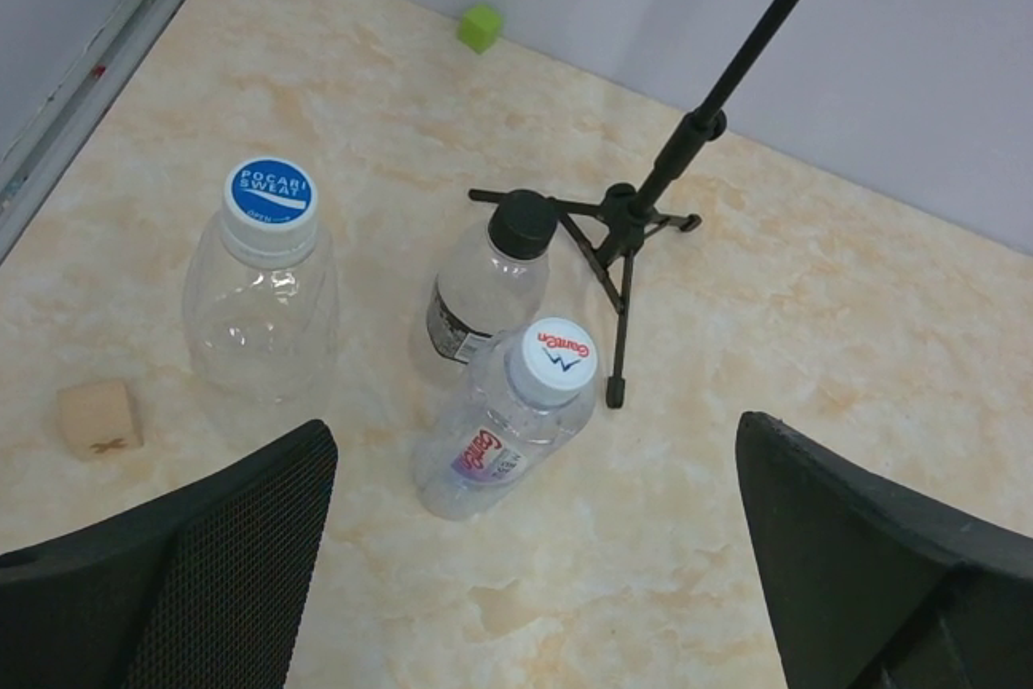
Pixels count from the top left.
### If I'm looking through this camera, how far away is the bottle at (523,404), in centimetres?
27.2

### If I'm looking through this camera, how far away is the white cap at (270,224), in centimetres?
21.7

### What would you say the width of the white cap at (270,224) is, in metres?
0.028

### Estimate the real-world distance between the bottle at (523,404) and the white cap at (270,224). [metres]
0.114

